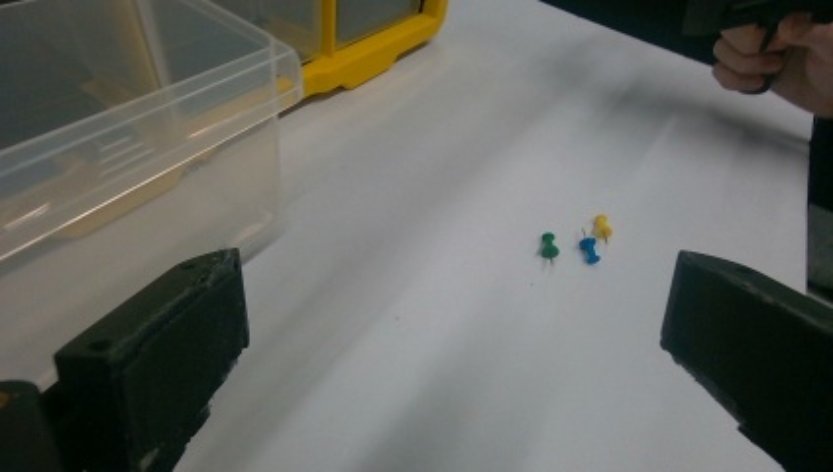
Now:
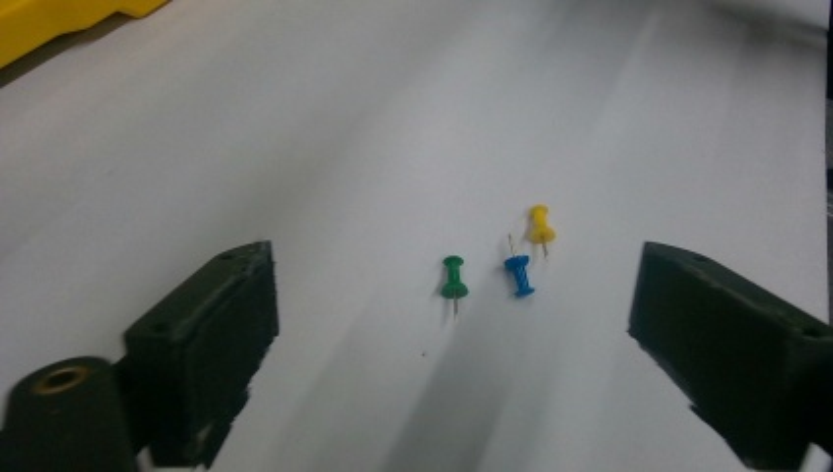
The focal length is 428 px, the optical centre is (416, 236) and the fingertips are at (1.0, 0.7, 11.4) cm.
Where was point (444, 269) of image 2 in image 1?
[542, 240]
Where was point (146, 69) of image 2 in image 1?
[356, 117]
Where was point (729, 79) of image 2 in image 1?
[729, 161]
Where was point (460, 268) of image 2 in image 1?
[553, 241]
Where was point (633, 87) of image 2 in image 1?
[661, 157]
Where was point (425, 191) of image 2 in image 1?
[527, 198]
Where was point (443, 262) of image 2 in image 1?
[542, 237]
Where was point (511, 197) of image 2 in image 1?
[583, 207]
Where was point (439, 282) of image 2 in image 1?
[539, 247]
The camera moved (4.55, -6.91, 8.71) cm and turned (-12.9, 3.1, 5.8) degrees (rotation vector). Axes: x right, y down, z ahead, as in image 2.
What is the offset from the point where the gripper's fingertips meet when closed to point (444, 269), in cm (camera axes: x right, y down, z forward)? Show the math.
Match in image 1: (542, 240)
Lens distortion: small
Without the rotation = (542, 240) rotated by (12.9, -3.1, -5.8) degrees = (515, 131)
Parallax in y = 131 - 269 = -138 px
Pixels from centre = 131 - 236 = -105 px
Depth = (focal length × move down - pixels from centre × move ahead) / parallax = (428 × (-6.91) - (-105) × 8.71) / (-138) = (-2957.48 - (-914.55)) / (-138) = -2042.93 / (-138) = 14.8 cm
Right of the camera = (x - centre x) × depth / focal length = (444 - 416) × 14.8 / 428 = 1.0 cm
Down from the camera = (y - centre y) × depth / focal length = (269 - 236) × 14.8 / 428 = 1.1 cm
From the fingertips = (right, down, depth) - fingertips = (1.0, 1.1, 14.8) - (1.0, 0.7, 11.4) = (0.0, 0.4, 3.4) cm
Between the fingers? no
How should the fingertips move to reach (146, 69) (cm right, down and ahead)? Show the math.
Match in image 1: (356, 117)
Lens distortion: small
Without the rotation = (356, 117) rotated by (12.9, -3.1, -5.8) degrees = (307, 11)
Parallax in x = 307 - 146 = 161 px
Pixels from centre = 307 - 416 = -109 px
Depth = (focal length × move right - pixels from centre × move ahead) / parallax = (428 × 4.55 - (-109) × 8.71) / 161 = (1947.4 - (-949.39)) / 161 = 2896.79 / 161 = 18.0 cm
Right of the camera ≈ -11.5 cm
Down from the camera ≈ -7.1 cm
From the fingertips = (right, down, depth) - fingertips = (-11.5, -7.1, 18.0) - (1.0, 0.7, 11.4) = (-12.5, -7.8, 6.6) cm
Between the fingers? no
